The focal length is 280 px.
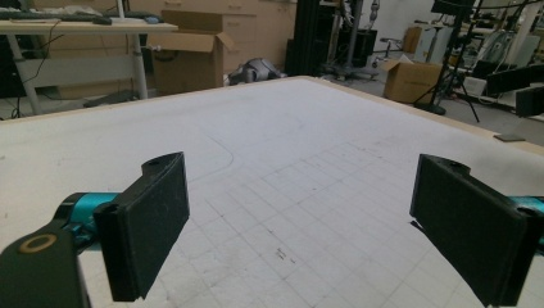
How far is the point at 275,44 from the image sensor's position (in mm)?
3037

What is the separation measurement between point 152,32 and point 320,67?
2.31 m

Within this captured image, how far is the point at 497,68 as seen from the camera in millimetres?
2794

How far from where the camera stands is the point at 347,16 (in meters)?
3.30

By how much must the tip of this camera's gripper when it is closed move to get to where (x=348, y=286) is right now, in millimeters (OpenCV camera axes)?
(37, 75, 57)

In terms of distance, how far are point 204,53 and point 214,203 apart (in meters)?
2.14

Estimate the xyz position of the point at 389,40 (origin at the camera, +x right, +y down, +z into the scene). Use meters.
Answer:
(1.693, -1.641, 4.008)

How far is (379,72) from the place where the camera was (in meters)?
3.60

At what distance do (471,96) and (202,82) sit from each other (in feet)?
8.68

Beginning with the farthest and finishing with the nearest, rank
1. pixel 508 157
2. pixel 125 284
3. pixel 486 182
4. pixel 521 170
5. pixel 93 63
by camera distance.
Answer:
pixel 93 63 > pixel 508 157 > pixel 521 170 > pixel 486 182 > pixel 125 284

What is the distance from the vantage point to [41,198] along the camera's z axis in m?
0.22

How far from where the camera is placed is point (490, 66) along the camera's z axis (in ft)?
9.26

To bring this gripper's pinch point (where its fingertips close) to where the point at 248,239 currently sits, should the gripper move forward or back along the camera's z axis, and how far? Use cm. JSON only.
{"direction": "forward", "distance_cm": 8.5}

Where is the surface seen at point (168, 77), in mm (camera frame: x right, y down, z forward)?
(-853, -628, 2287)

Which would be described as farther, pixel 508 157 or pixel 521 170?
pixel 508 157

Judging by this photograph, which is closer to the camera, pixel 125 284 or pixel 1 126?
pixel 125 284

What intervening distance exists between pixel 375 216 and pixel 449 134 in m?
0.26

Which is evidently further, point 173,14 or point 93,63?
point 173,14

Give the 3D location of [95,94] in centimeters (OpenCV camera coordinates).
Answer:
(-140.0, -47.2, 219.1)

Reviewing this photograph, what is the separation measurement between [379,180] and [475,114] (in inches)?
108.91

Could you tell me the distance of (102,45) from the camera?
5.993ft

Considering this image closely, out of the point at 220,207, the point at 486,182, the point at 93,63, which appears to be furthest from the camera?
the point at 93,63

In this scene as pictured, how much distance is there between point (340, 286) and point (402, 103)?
284.7cm

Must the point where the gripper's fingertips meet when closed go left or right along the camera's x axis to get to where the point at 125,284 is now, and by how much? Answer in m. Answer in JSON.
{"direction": "left", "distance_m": 0.044}

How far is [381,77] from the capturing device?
3475mm

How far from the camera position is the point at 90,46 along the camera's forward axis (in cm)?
179.4

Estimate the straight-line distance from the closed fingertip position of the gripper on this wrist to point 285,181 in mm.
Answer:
153
